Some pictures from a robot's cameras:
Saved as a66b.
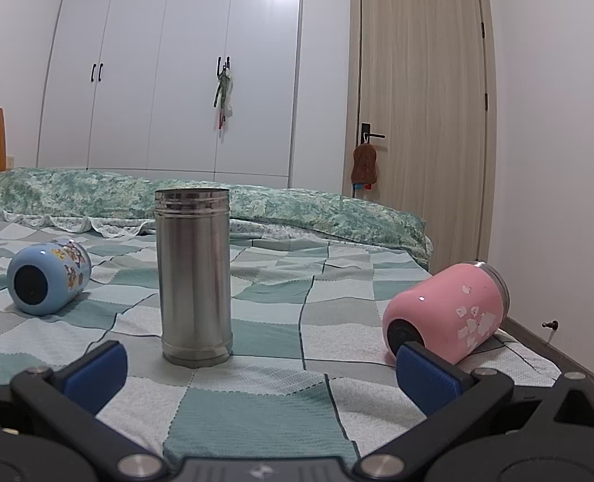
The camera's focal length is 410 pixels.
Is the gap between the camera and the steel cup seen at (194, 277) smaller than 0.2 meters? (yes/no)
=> no
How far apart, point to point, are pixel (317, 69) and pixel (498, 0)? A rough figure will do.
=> 1.3 meters
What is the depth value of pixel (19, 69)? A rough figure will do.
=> 2.0 meters
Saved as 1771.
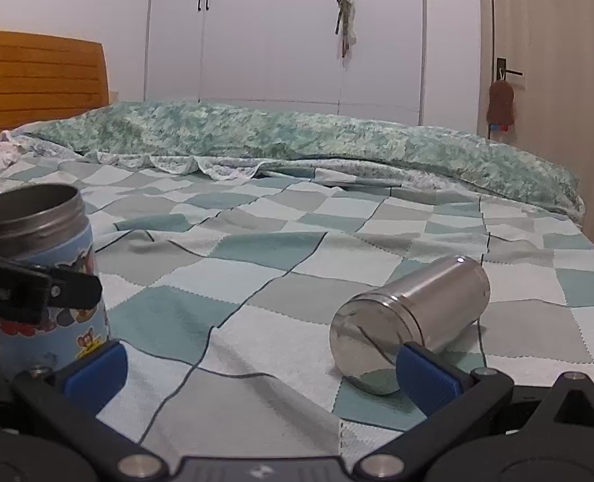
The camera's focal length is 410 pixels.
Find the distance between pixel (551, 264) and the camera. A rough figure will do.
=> 0.5 meters
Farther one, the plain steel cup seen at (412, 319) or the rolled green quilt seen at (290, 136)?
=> the rolled green quilt
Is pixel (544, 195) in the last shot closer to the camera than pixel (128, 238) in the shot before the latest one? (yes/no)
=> yes
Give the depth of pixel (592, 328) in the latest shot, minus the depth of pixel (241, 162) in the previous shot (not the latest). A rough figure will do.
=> -2.0 meters
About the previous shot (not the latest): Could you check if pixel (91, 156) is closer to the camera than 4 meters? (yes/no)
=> yes
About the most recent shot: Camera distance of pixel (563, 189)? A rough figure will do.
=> 0.9 meters
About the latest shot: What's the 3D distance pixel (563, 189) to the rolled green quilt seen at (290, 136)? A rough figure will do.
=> 0.7 meters
